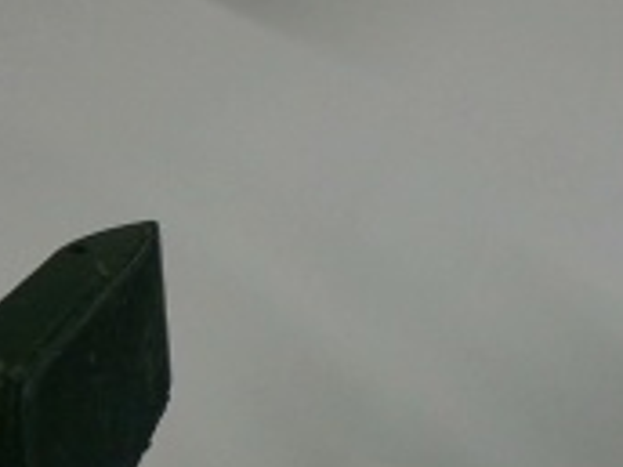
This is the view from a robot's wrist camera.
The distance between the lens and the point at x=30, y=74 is 26.8 cm.
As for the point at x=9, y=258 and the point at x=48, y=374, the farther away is the point at x=9, y=258.
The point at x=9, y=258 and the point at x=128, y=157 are 4.4 cm apart.
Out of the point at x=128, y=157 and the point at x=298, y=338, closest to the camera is the point at x=298, y=338.
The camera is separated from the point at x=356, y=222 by 21.0 cm.
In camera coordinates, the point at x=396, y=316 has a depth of 19.1 cm.
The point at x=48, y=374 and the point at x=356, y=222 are 14.5 cm apart.
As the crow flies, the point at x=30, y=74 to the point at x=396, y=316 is 15.5 cm.
